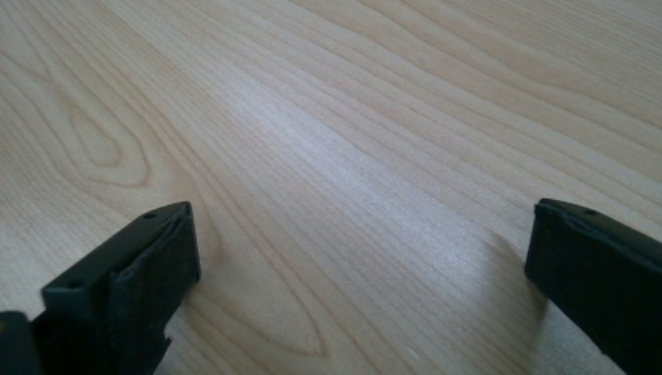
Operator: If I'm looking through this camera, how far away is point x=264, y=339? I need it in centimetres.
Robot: 8.7 cm
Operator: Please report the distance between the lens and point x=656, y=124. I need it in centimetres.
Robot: 11.9 cm
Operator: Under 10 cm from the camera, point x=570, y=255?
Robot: Yes
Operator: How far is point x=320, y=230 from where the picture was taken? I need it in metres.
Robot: 0.100 m
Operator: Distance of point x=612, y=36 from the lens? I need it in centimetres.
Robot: 13.9 cm
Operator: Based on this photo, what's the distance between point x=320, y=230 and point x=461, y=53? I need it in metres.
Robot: 0.092 m
